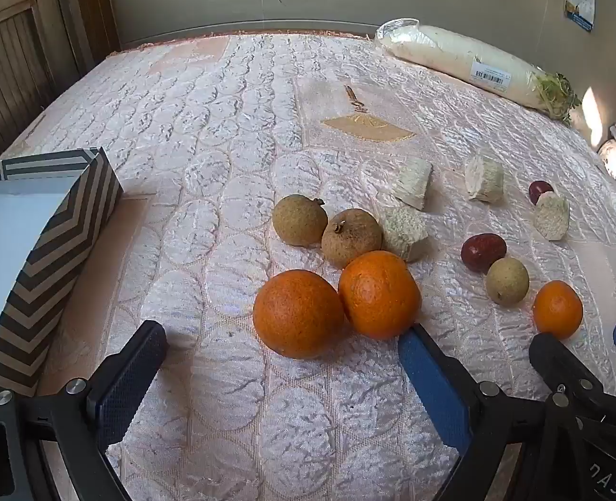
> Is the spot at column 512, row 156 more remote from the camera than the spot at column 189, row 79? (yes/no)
no
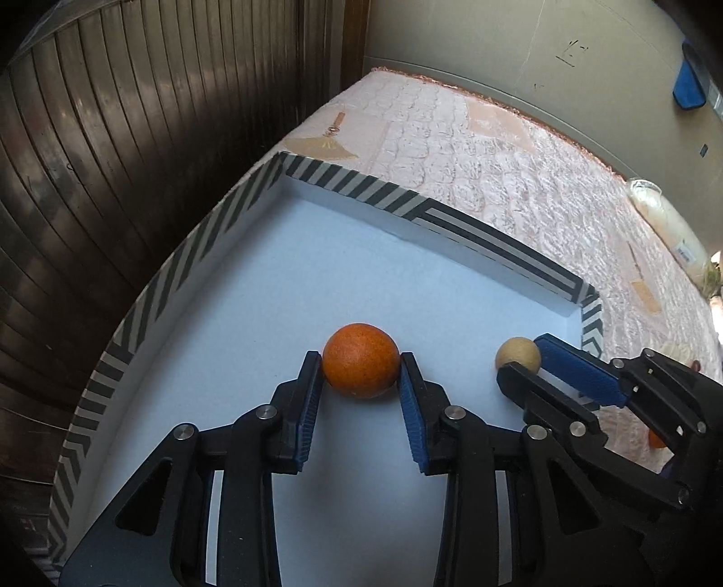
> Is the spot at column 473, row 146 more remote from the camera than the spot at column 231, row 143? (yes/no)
no
